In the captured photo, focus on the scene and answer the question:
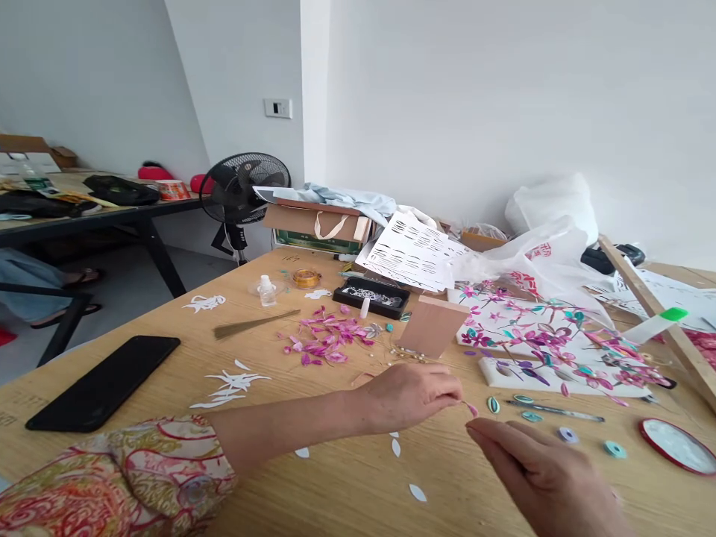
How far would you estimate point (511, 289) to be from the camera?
0.650 m

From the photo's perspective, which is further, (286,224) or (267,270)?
(286,224)

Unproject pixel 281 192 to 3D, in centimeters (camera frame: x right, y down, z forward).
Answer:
(-19.9, -26.3, 60.7)

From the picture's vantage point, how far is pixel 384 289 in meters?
0.579

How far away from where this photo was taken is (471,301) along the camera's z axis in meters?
0.553

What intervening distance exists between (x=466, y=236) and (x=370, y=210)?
1.214 feet

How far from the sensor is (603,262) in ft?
2.810

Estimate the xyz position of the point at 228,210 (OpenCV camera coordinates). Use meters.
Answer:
(-0.610, -0.364, 1.102)

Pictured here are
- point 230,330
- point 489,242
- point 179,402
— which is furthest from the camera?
point 489,242

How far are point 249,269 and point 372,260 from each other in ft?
1.108

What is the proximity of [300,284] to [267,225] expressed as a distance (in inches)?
12.88

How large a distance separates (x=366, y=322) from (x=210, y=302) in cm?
34.0

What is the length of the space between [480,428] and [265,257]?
68.7 cm

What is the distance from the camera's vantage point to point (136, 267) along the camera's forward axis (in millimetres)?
1608

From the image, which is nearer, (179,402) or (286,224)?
(179,402)

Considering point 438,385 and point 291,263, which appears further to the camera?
point 291,263

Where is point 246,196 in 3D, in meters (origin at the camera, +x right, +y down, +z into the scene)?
(-0.438, -0.373, 0.918)

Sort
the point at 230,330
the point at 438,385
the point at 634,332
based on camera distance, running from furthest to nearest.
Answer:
the point at 634,332 → the point at 230,330 → the point at 438,385

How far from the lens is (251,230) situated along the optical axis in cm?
119.0

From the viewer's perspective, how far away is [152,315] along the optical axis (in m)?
0.461

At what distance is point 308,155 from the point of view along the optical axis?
990 millimetres

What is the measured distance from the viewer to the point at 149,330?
0.426m

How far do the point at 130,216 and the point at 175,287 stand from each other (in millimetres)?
506
